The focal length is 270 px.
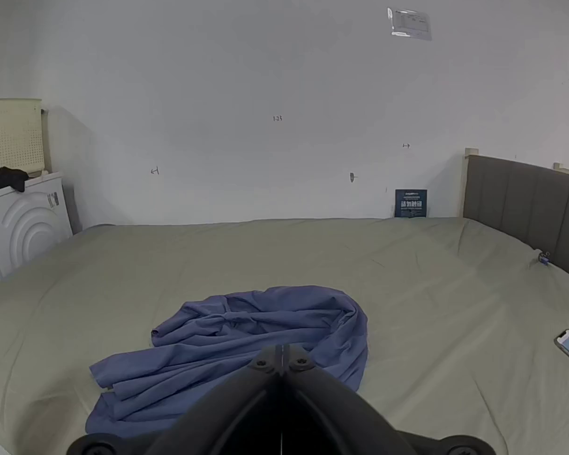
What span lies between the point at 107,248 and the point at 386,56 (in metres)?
1.49

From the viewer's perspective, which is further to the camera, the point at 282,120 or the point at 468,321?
the point at 282,120

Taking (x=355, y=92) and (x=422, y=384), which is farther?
(x=355, y=92)

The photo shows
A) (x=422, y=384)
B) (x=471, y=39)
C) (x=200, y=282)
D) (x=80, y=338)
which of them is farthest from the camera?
(x=471, y=39)

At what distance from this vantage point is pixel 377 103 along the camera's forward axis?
43.46 inches

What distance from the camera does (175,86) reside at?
111.4 cm

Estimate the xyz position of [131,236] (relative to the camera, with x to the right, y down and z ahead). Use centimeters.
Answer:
(-66.5, 3.7, 104.1)

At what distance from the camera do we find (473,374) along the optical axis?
31.7cm

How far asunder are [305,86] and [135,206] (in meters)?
1.06

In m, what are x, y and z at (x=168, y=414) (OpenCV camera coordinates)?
(-0.161, 0.257, 0.284)

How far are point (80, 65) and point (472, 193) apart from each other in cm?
219.8

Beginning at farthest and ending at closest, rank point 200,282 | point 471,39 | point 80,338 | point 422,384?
point 471,39 → point 200,282 → point 80,338 → point 422,384

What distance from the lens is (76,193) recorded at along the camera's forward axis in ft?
4.25

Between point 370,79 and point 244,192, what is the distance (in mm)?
802

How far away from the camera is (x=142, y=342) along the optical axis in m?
0.44

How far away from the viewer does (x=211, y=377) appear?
1.173ft

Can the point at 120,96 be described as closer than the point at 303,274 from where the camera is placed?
No

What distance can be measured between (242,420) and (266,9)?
4.685 feet

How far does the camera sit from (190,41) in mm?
1041

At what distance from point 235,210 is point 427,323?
101.7 centimetres

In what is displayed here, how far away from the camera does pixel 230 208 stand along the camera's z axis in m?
1.28

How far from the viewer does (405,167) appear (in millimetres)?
1184

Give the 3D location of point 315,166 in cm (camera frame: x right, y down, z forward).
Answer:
(14.4, -28.5, 120.8)
